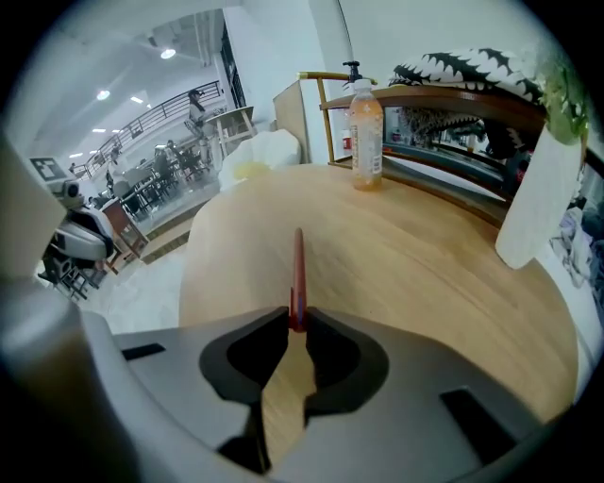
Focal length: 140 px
The bottle at [365, 137] and the surface at [413, 224] sit about 0.17 meters from each other.
From the lens, the bottle at [365, 137] is about 0.21 meters away.
In camera coordinates, the surface at [413, 224] has a depth of 0.19 meters.
From the lens, the surface at [340, 163] is about 0.51 meters away.
The surface at [269, 148] lies at roughly 1.29 meters from the camera.
The distance between the lens and the surface at [258, 179] is 0.54 meters.
